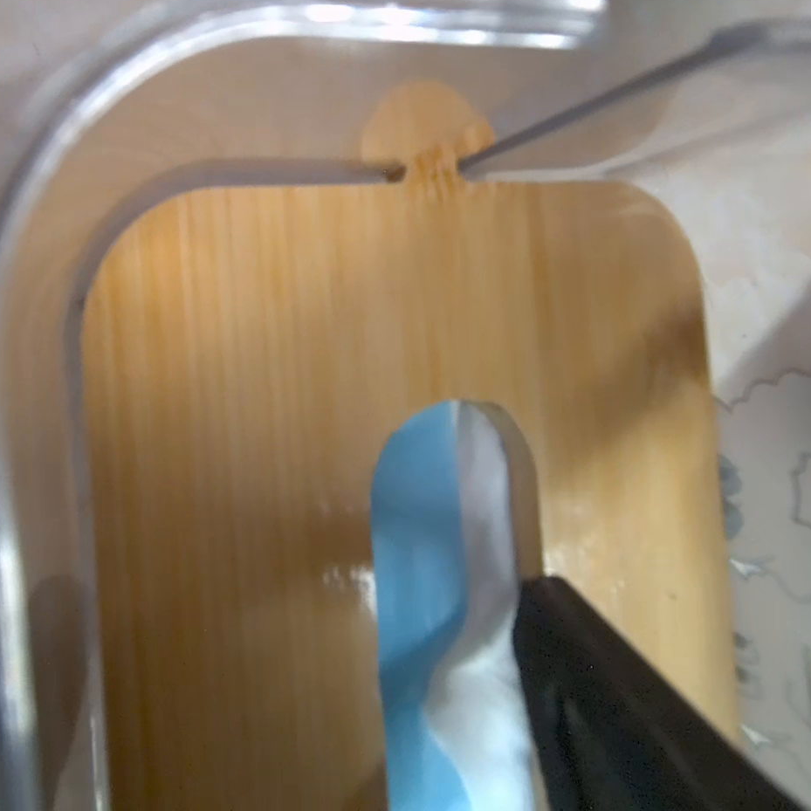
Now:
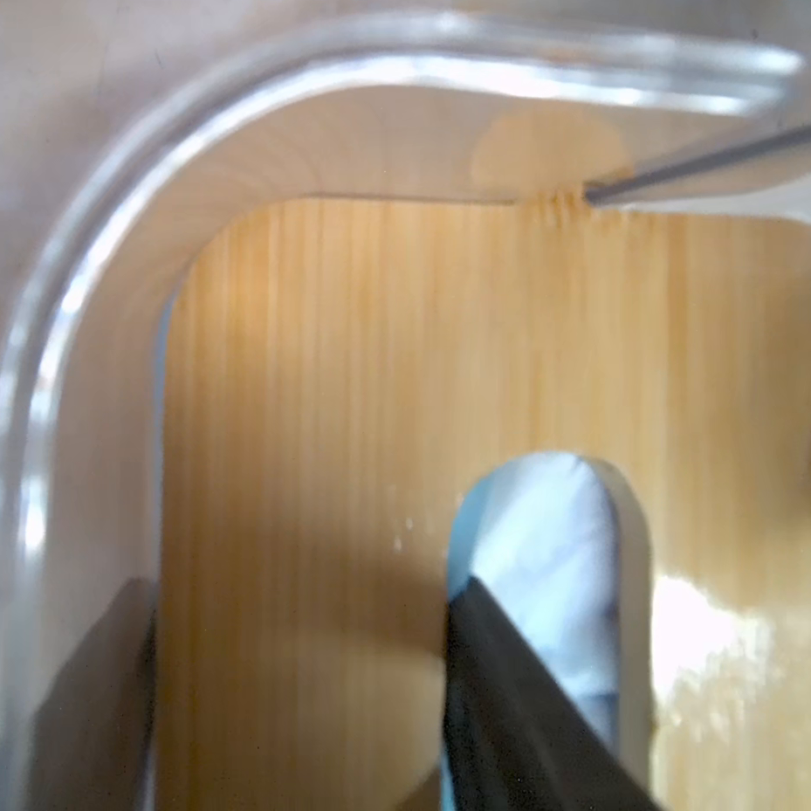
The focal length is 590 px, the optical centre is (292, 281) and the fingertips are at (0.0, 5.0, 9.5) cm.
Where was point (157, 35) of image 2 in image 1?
[33, 21]
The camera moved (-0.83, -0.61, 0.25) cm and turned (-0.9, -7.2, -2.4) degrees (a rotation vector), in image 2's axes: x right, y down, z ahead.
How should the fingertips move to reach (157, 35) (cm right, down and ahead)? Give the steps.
Same point in image 1: (33, 21)
Lens distortion: small
Corrected for the turn = (33, 21) rotated by (0.9, 7.2, 2.4) degrees = (126, 13)
Parallax in x = 126 - 157 = -31 px
Pixels from centre = 126 - 292 = -166 px
Depth = (focal length * move right - pixels from centre * move ahead) / parallax = (590 * (-0.83) - (-166) * 0.25) / (-31) = (-489.7 - (-41.5)) / (-31) = -448.2 / (-31) = 14.5 cm
Right of the camera: about -3.3 cm
Down from the camera: about -5.7 cm
From the fingertips = (right, down, depth) - fingertips = (-3.3, -5.7, 14.5) - (0.0, 5.0, 9.5) = (-3.3, -10.7, 5.0) cm
Between the fingers? no
